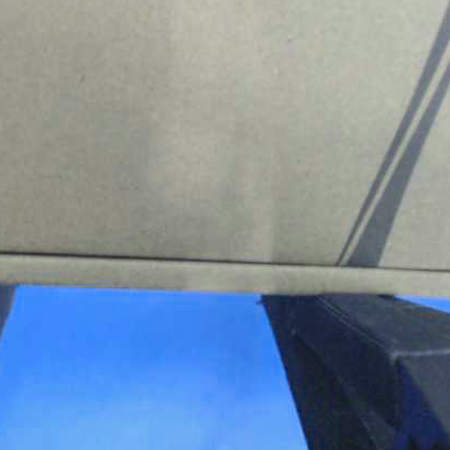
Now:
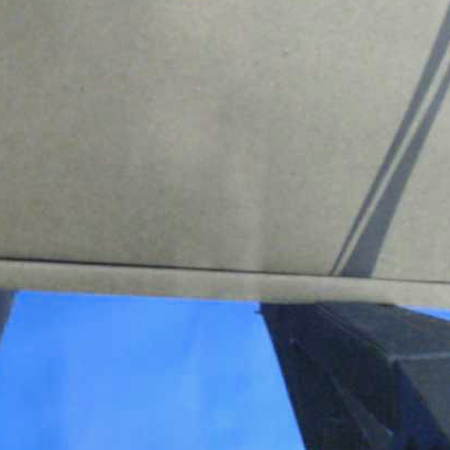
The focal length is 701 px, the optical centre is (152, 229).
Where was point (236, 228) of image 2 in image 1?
moved
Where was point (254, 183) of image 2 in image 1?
moved
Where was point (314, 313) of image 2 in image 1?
on the gripper
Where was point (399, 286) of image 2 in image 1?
moved
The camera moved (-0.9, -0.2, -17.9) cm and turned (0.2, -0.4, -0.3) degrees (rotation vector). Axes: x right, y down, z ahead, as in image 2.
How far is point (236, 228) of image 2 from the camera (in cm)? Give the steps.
Same point in image 1: it moved, so can't triangulate
Depth by eye ~ 11.9 cm
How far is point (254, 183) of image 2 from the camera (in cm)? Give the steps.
Same point in image 1: it moved, so can't triangulate
Depth by eye ~ 11.8 cm
